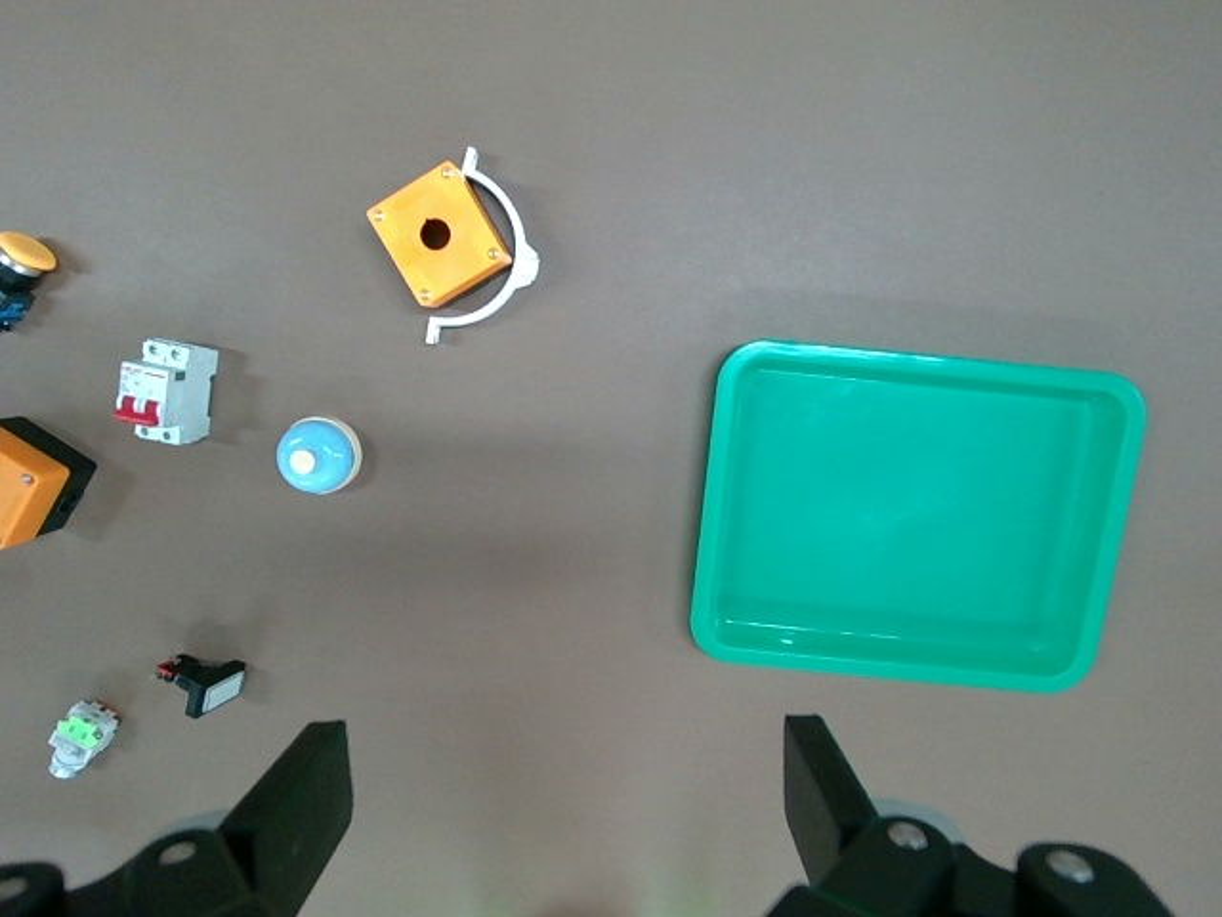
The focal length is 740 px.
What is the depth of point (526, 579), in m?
0.63
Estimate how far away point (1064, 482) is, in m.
0.60
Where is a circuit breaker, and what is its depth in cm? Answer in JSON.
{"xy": [165, 390], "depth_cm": 54.8}
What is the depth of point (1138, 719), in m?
0.64
